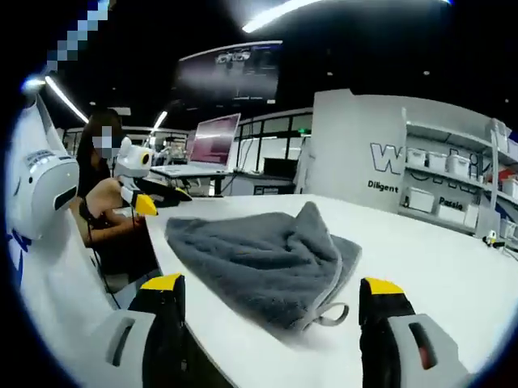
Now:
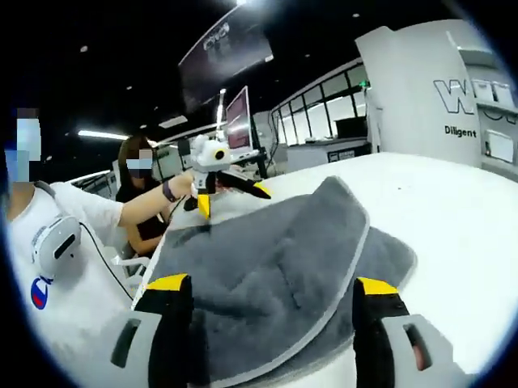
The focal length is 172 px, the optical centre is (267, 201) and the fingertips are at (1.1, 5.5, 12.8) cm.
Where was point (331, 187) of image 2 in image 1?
[311, 208]
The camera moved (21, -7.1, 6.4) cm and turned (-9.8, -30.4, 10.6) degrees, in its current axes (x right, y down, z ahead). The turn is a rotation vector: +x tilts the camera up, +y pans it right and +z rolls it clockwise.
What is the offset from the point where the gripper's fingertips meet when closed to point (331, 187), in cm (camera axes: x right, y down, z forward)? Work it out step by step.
Same point in image 1: (311, 208)
Lens distortion: small
Corrected for the turn = (311, 208) rotated by (9.8, 30.4, -10.6) degrees = (436, 153)
Parallax in x = 436 - 331 = 105 px
Pixels from centre = 436 - 267 = 169 px
Depth = (focal length * move right - pixels from centre * move ahead) / parallax = (172 * 21 - 169 * 6.4) / 105 = (3612 - 1081.6) / 105 = 2530.4 / 105 = 24.1 cm
Right of the camera ≈ 9.4 cm
Down from the camera ≈ -2.1 cm
Offset = (right, down, depth) - fingertips = (9.4, -2.1, 24.1) - (1.1, 5.5, 12.8) = (8.3, -7.6, 11.3) cm
If I closed now, would that point be between the fingertips? no
